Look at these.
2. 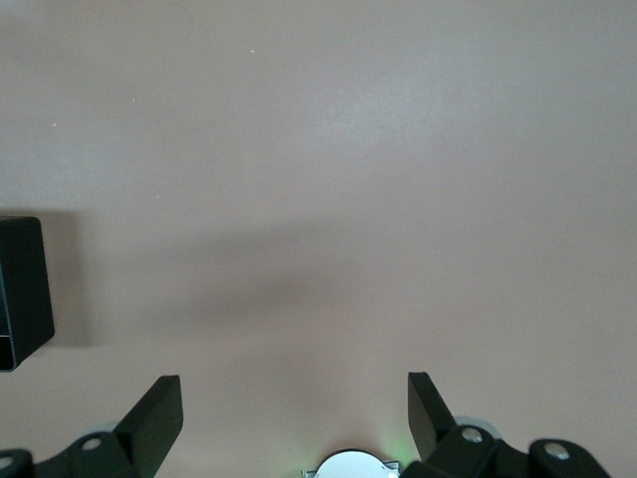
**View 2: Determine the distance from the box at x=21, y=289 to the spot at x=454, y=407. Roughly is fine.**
around 76 centimetres

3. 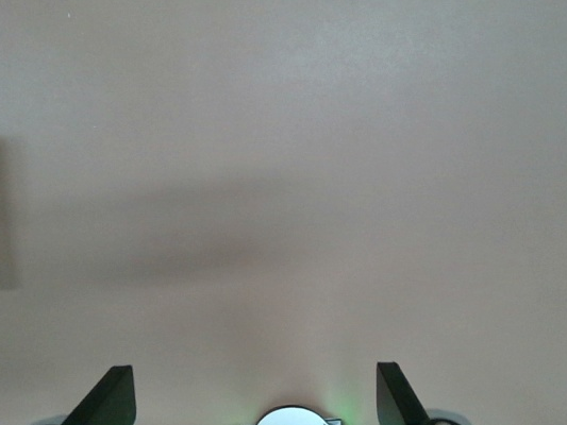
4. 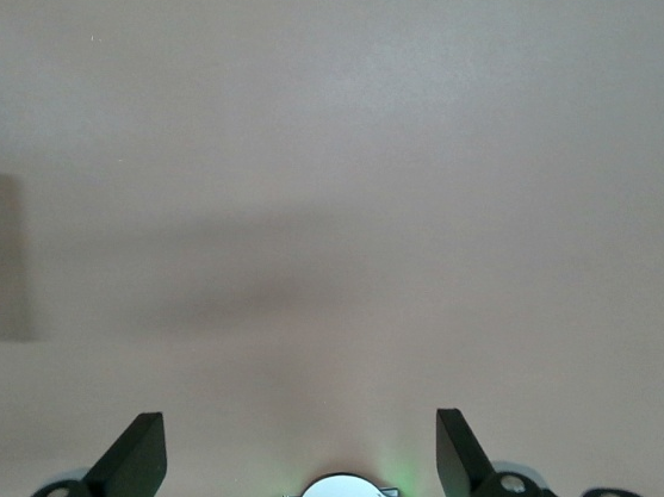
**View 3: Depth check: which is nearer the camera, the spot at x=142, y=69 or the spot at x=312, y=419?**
the spot at x=142, y=69

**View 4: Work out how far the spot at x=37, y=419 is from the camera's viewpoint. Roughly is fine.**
around 73 centimetres

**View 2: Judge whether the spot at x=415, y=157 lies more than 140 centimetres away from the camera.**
nope

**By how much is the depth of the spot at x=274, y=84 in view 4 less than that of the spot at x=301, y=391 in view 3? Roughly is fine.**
14 centimetres

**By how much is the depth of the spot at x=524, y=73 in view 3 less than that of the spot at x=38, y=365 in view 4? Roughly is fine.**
11 centimetres

